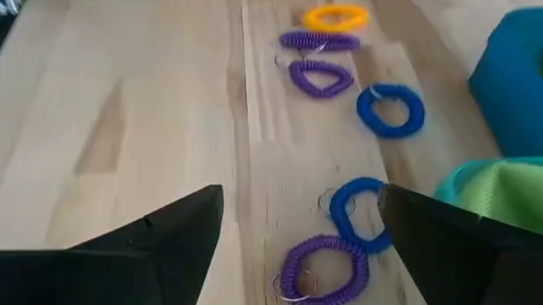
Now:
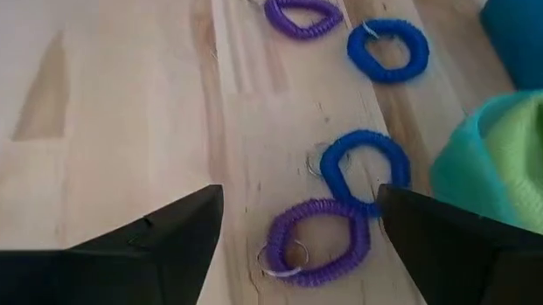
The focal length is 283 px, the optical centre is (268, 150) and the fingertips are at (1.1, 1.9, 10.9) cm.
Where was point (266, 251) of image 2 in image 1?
[280, 278]
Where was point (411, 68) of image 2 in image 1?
[409, 126]
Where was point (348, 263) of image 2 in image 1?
[349, 293]
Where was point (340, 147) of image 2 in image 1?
[347, 191]
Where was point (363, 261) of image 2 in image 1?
[362, 292]
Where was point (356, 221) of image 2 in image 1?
[358, 256]
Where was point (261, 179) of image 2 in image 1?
[279, 217]
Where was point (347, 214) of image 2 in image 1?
[351, 250]
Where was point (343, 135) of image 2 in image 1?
[349, 181]
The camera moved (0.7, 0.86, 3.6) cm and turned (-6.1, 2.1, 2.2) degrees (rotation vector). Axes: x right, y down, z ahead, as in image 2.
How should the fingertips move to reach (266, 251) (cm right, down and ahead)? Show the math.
Same point in image 1: (280, 278)
Lens distortion: small
Without the rotation = (280, 278) rotated by (6.1, -2.1, -2.2) degrees = (273, 243)
Parallax in y = 243 − 251 = -8 px, too small to triangulate
Depth by eye ≈ 15.0 cm
Right of the camera = (x − centre x) × depth / focal length = (266 − 268) × 15.0 / 283 = -0.1 cm
Down from the camera = (y − centre y) × depth / focal length = (251 − 150) × 15.0 / 283 = 5.4 cm
Offset = (right, down, depth) − fingertips = (-0.1, 5.4, 15.0) − (1.1, 1.9, 10.9) = (-1.2, 3.5, 4.1) cm
If I closed now, would that point be between the fingertips? no
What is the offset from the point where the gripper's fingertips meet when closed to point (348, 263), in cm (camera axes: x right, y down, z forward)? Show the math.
Same point in image 1: (349, 293)
Lens distortion: small, but the point shifts too little to triangulate reliably
Depth by eye ≈ 14.1 cm
Right of the camera = (x − centre x) × depth / focal length = (348 − 268) × 14.1 / 283 = 4.0 cm
Down from the camera = (y − centre y) × depth / focal length = (263 − 150) × 14.1 / 283 = 5.6 cm
Offset = (right, down, depth) − fingertips = (4.0, 5.6, 14.1) − (1.1, 1.9, 10.9) = (2.9, 3.7, 3.2) cm
If I closed now, would that point be between the fingertips? no
